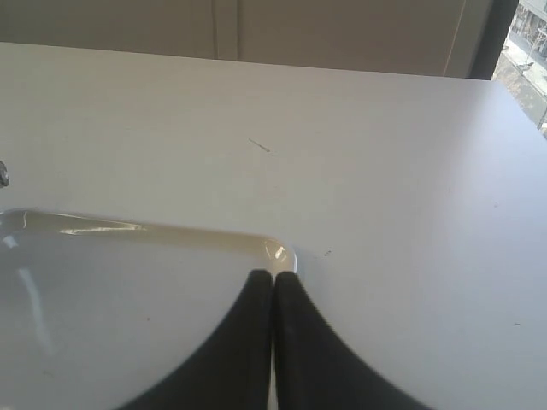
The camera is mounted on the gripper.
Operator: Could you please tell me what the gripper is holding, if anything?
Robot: Nothing visible
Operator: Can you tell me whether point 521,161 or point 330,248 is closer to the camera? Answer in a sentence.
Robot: Point 330,248 is in front.
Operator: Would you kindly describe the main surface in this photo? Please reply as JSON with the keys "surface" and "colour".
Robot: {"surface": "smooth, flat top", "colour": "pale grey or off-white"}
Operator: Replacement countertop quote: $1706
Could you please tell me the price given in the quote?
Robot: $1706
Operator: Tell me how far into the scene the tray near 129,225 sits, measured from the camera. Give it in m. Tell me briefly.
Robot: Close to 0.38 meters.
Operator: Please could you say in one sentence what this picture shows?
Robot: A dark, pointed gripper reaches in from the bottom over a pale, flat surface, with a shallow, rounded-corner tray or basin at the lower left and beige panels behind.
